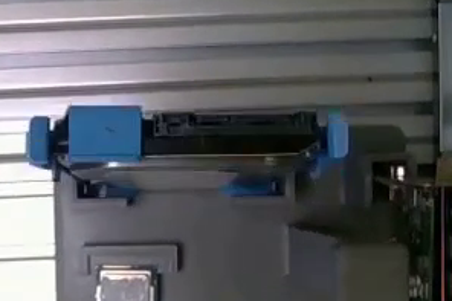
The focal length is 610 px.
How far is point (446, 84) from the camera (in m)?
0.365
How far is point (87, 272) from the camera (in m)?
0.361
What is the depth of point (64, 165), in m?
0.235
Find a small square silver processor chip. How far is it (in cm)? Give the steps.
Pixel: (127, 288)
Edges: (96, 297), (154, 297)
Apparent size = 154 - 96 = 58 px
Actual size: about 3.4 cm
Distance = focal length * actual size / apparent size = 610 * 3.4 / 58 = 35.8 cm
